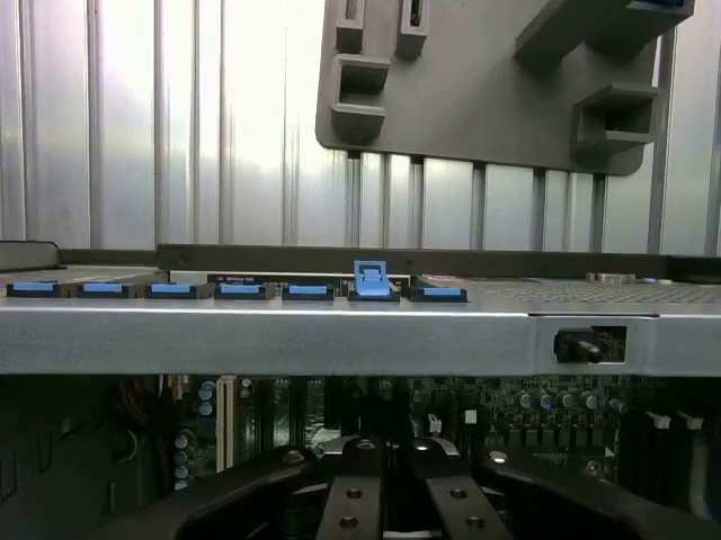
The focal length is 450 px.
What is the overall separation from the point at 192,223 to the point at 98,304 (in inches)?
6.45

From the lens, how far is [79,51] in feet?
0.870

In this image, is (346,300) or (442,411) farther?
(442,411)

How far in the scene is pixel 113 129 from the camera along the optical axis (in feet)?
0.882

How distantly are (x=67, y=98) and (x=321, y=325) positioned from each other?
0.847ft

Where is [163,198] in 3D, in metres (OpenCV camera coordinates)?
(-0.120, -0.047, 0.271)

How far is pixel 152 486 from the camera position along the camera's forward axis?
0.823 feet

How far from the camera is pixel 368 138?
274 mm

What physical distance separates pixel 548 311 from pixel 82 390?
0.182m

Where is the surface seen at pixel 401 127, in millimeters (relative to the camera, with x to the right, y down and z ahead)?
(26, -92, 274)

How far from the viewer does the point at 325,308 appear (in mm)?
116

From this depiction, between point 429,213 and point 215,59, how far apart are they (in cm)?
16.3

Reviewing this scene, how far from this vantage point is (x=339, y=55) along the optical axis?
23.2cm

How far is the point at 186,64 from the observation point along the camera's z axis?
26.9 cm

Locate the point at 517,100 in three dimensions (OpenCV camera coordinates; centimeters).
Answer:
(9.9, -11.0, 27.6)

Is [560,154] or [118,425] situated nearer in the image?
[118,425]

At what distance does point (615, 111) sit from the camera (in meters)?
0.261

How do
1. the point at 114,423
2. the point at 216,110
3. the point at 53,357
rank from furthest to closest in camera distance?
the point at 216,110 → the point at 114,423 → the point at 53,357

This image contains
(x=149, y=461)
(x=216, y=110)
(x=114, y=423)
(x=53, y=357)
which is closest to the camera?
(x=53, y=357)

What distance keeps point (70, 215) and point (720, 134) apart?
417 millimetres

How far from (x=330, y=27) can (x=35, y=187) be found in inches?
8.02

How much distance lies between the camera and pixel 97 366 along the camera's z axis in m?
0.111

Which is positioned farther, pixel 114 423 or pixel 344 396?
pixel 344 396
